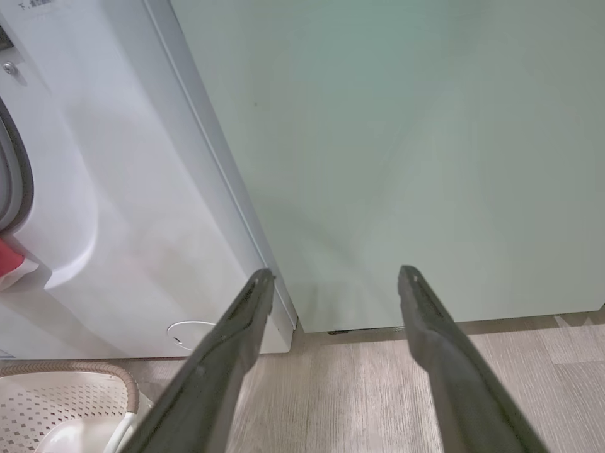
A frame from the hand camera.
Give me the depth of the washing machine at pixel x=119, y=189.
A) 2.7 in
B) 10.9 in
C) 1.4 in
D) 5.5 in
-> B
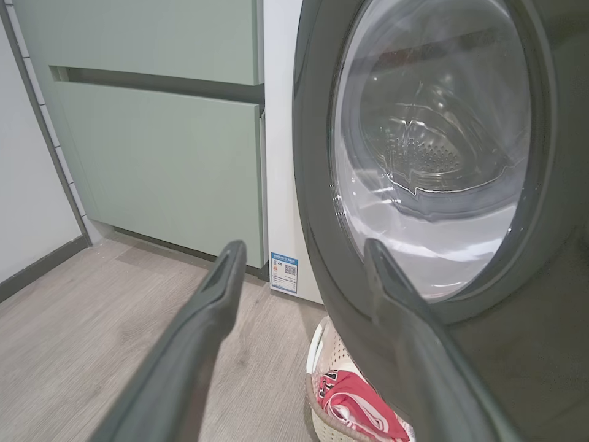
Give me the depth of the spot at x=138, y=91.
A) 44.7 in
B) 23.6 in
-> B
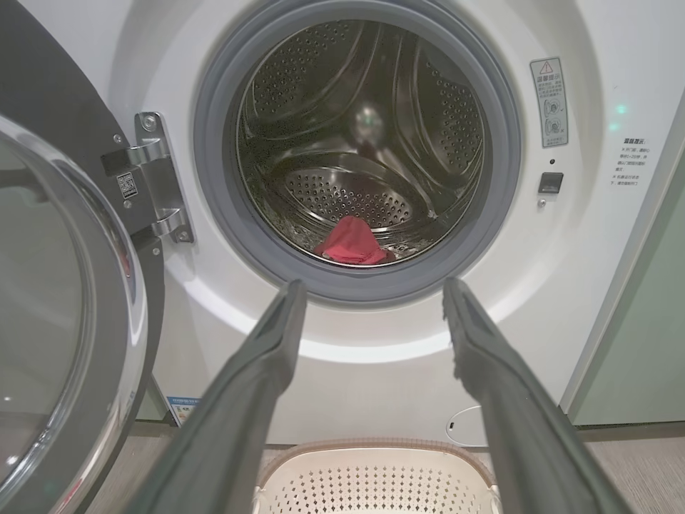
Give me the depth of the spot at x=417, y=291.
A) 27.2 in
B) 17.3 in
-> B
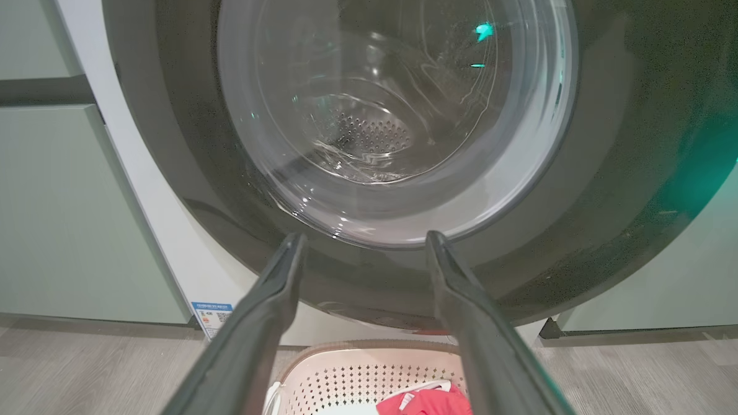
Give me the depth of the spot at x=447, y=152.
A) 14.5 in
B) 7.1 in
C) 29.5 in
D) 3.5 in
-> A
